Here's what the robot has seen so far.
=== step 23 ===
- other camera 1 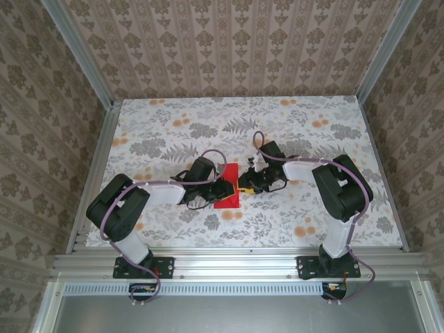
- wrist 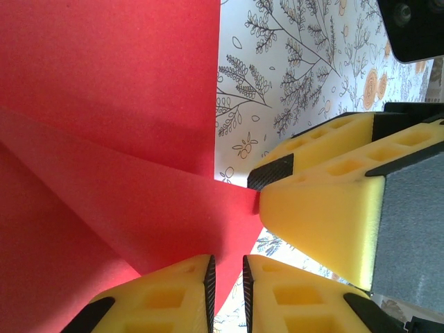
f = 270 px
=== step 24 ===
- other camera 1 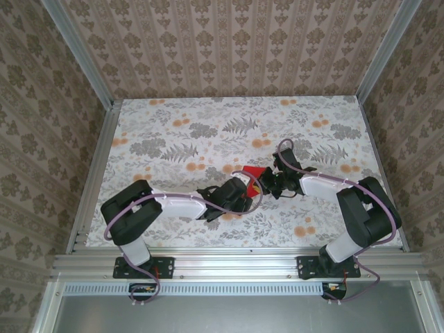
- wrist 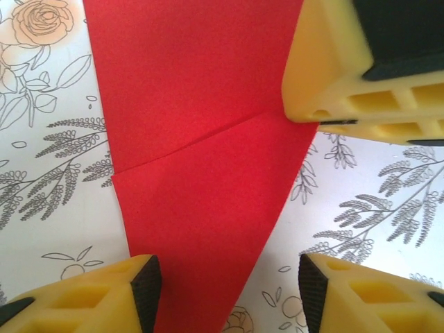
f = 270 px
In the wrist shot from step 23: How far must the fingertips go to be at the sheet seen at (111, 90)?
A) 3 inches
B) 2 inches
A
